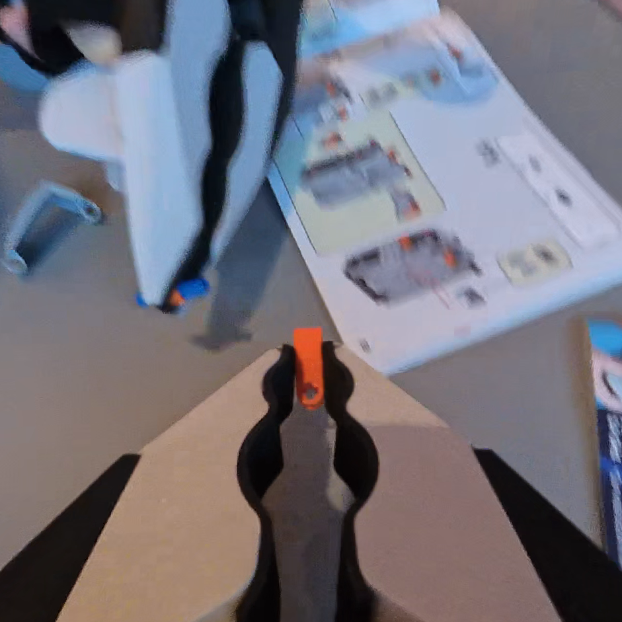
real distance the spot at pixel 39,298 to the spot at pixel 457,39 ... 24 centimeters.
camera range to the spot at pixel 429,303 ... 21 centimeters.
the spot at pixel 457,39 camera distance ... 29 centimeters.
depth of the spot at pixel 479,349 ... 20 centimeters.
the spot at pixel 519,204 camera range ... 23 centimeters.
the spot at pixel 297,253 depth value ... 23 centimeters.
